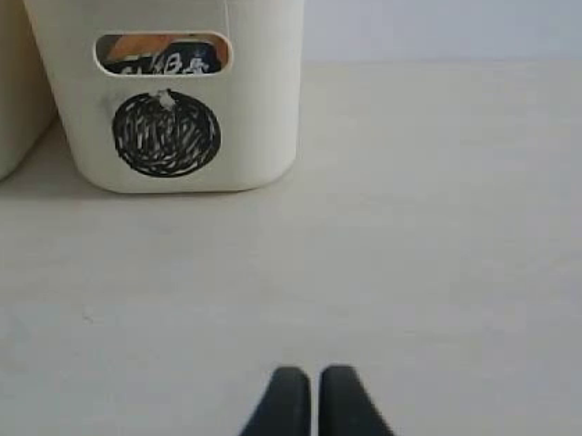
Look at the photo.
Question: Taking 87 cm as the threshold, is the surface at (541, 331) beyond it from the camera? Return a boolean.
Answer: False

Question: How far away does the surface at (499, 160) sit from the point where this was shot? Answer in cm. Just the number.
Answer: 51.3

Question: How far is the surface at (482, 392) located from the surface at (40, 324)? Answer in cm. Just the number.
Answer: 23.6

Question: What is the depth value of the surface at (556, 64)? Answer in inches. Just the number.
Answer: 26.0

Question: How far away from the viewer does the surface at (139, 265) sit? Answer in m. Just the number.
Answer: 0.419

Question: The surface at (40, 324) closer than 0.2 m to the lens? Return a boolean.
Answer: False

